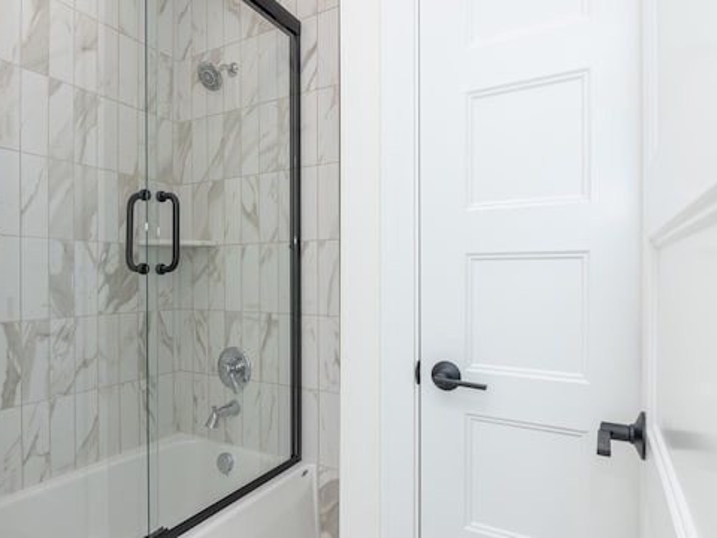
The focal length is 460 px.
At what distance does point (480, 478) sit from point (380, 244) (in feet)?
2.10

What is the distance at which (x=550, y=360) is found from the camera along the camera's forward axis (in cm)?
109

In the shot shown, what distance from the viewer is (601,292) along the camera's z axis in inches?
41.2

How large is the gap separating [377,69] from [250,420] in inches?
48.2

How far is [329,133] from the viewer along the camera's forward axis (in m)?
1.62

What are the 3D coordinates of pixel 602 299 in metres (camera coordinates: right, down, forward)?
(0.52, 0.07, 1.05)

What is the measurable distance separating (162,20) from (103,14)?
0.95ft

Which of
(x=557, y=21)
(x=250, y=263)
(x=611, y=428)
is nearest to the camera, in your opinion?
(x=611, y=428)

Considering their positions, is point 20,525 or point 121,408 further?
point 121,408

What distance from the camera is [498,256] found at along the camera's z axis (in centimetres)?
114

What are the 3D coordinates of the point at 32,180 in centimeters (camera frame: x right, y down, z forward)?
(-98, -27, 129)

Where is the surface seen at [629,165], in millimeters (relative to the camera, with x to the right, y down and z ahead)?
(568, -220, 1029)

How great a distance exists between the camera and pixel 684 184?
12.6 inches

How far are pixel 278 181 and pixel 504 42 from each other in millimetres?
833

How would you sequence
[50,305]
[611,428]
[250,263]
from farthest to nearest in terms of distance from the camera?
[250,263] > [50,305] > [611,428]

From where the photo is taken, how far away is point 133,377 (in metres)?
1.50

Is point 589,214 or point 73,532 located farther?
point 73,532

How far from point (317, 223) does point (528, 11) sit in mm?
879

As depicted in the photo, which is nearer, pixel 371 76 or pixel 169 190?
pixel 371 76

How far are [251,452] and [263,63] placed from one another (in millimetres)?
1374

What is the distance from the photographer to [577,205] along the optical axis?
3.51 ft

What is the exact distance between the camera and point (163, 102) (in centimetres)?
139

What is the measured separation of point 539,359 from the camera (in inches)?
43.3
